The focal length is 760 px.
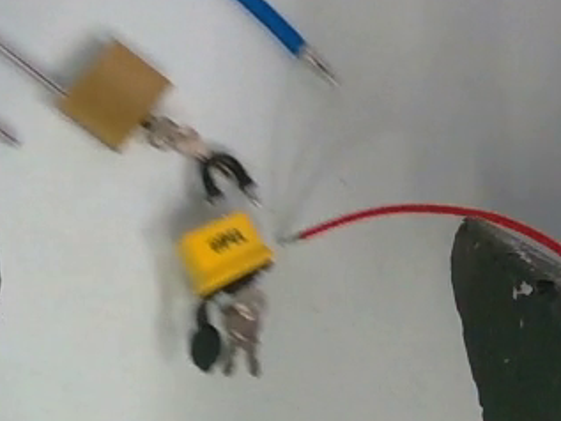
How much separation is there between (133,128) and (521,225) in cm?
29.6

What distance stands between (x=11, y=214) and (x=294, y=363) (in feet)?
0.60

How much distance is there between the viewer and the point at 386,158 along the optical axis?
53.1 centimetres

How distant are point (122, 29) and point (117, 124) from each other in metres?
0.07

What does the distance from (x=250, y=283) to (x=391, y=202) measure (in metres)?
0.13

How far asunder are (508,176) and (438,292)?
0.392 feet

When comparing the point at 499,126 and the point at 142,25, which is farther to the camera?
the point at 499,126

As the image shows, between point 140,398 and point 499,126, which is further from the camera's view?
point 499,126

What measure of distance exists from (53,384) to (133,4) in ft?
0.78

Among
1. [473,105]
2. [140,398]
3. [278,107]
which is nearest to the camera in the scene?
[140,398]

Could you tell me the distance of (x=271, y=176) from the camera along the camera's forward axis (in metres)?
0.49

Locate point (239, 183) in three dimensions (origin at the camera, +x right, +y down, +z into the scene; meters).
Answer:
(-0.026, -0.018, 0.469)

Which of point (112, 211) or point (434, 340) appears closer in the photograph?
point (112, 211)

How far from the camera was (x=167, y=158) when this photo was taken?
17.93 inches

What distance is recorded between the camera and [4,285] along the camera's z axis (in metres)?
0.39

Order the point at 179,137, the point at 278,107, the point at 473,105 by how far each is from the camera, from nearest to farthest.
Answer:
the point at 179,137 → the point at 278,107 → the point at 473,105

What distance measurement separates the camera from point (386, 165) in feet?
1.74

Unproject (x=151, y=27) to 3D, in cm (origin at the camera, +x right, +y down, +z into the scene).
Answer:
(-8.3, -11.7, 47.5)

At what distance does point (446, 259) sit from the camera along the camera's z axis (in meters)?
0.53

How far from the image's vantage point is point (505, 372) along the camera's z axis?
0.12 m

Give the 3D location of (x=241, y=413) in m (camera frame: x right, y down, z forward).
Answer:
(-0.023, 0.112, 0.435)

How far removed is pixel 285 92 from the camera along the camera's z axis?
507mm

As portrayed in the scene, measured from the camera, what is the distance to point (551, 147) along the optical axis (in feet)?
1.99
